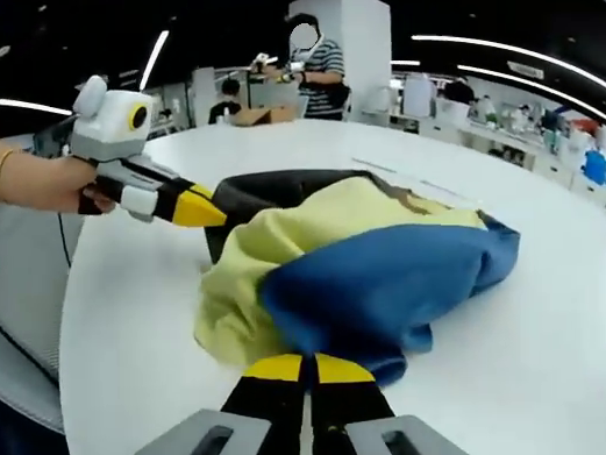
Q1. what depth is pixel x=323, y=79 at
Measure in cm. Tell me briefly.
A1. In camera coordinates, pixel x=323, y=79 has a depth of 134.9 centimeters.

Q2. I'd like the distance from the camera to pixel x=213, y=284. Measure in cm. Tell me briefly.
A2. Pixel x=213, y=284 lies at roughly 14.7 centimeters from the camera.

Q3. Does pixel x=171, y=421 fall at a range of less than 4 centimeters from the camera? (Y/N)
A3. N

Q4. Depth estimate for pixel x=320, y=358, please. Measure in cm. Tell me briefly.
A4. Pixel x=320, y=358 lies at roughly 9.8 centimeters from the camera.

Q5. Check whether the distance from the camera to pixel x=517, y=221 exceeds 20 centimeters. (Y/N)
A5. Y

